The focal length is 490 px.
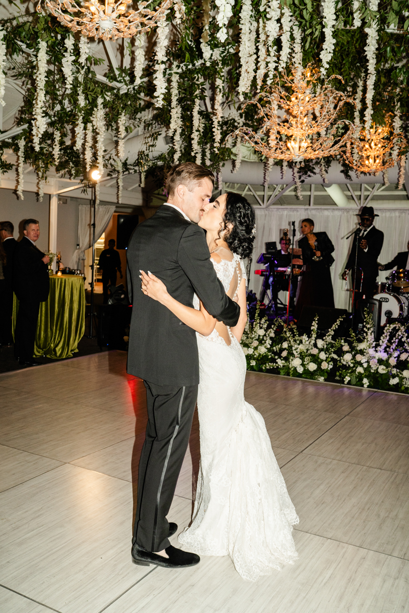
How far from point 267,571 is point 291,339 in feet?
11.5

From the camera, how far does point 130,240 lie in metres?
1.83

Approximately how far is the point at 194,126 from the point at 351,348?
348cm

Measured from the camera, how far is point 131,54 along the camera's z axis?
502cm

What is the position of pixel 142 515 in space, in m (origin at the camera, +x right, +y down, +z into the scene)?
(-0.23, 0.79, 1.84)

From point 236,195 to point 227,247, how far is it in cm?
23

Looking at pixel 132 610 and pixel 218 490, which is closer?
pixel 132 610

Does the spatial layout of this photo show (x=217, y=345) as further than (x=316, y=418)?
No

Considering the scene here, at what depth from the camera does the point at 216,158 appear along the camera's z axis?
27.6 feet

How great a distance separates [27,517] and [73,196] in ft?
36.2

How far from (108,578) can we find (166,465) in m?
0.52

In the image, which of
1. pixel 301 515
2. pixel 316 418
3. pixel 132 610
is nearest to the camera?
pixel 132 610

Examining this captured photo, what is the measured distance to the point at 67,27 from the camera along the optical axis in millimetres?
4203

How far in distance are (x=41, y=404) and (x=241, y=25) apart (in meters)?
3.36

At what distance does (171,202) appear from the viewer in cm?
183

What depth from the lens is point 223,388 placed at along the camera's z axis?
2.04 metres

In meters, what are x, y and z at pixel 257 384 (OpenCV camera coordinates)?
(0.53, 0.78, 4.89)

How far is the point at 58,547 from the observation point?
6.76ft

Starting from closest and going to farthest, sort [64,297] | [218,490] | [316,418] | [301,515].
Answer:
[218,490], [301,515], [316,418], [64,297]

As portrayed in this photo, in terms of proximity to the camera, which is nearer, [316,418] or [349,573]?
[349,573]

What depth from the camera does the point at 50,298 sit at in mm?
6332

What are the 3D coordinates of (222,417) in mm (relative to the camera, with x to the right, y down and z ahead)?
(76, 464, 2041)

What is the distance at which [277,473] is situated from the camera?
211 cm
